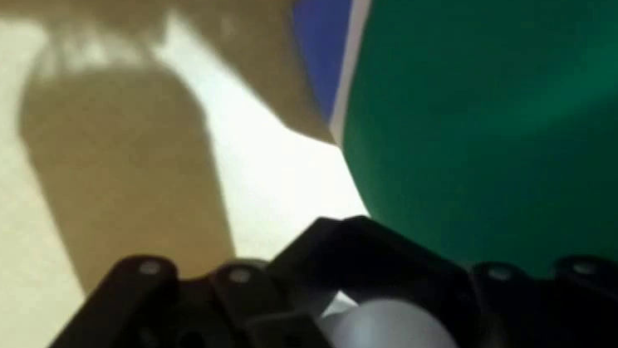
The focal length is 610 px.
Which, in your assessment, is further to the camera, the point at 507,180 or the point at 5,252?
the point at 5,252

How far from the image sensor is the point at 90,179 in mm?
256

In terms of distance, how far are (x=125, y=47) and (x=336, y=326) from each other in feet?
0.558

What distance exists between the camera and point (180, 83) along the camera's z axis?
25.0cm

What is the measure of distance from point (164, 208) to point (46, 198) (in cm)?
5.2

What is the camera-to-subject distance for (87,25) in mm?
228

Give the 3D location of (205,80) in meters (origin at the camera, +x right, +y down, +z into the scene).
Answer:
(-0.043, -0.039, 0.253)

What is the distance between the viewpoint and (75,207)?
0.849ft

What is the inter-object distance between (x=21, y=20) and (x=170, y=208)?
0.334ft

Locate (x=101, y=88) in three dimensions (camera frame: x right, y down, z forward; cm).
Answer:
(-8.4, -3.5, 24.0)

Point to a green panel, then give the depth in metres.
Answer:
(527, 64), 0.143 metres

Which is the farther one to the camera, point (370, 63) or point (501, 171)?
point (370, 63)

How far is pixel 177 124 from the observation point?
258 millimetres

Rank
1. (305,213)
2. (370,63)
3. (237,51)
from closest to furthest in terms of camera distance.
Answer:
(370,63), (237,51), (305,213)

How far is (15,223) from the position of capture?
0.831 ft

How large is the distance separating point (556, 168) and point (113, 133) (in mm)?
175

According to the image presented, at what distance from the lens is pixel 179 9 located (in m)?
0.237

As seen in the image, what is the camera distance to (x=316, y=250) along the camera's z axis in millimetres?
142
